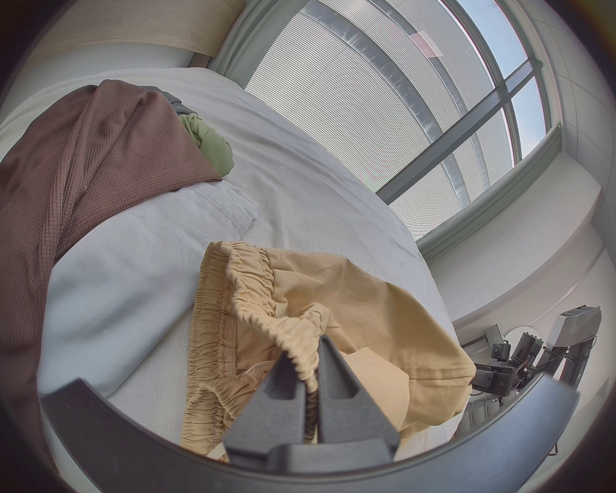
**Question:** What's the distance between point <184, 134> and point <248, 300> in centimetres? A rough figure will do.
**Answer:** About 22 centimetres.

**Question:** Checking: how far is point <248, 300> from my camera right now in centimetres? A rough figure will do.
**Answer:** About 7 centimetres.

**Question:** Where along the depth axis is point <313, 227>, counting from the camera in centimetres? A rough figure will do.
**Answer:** About 31 centimetres.

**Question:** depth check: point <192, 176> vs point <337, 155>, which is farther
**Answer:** Point <337, 155>.

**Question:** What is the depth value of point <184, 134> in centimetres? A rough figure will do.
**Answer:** About 15 centimetres.

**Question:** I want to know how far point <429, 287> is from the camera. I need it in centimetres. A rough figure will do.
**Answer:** About 76 centimetres.

